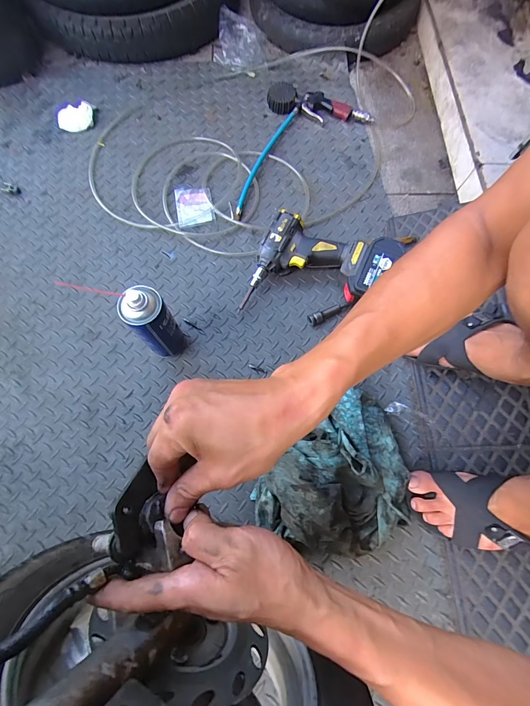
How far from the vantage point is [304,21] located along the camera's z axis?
2.773 ft

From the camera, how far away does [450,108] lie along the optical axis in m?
0.79

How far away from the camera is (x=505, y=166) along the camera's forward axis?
0.69 metres

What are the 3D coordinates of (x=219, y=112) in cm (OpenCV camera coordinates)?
(-11.6, -61.9, 82.9)

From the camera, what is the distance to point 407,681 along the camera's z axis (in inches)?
8.44

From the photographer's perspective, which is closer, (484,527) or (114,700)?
(114,700)

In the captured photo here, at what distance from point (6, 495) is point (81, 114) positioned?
0.84 meters

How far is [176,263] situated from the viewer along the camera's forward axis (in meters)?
0.68

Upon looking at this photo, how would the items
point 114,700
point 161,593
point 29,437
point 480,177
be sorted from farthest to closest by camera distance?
point 480,177, point 29,437, point 161,593, point 114,700

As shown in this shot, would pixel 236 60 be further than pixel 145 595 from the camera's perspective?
Yes

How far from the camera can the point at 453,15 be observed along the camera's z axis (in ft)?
2.81

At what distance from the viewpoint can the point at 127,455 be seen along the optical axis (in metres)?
0.56

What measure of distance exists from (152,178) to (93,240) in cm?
20.9

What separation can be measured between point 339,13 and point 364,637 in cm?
124.1

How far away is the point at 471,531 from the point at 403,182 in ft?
2.43

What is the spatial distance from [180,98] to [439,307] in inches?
35.52

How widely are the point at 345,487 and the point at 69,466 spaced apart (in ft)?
1.52

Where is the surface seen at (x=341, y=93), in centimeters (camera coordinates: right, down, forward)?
(20.4, -68.8, 85.5)

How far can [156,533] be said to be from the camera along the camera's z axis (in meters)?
0.24

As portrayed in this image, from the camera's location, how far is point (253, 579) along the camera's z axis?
218 mm

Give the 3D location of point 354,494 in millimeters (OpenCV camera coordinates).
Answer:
(143, 227, 516)

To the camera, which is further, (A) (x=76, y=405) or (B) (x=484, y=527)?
(A) (x=76, y=405)

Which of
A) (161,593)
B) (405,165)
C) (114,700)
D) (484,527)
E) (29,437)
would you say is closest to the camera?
(114,700)
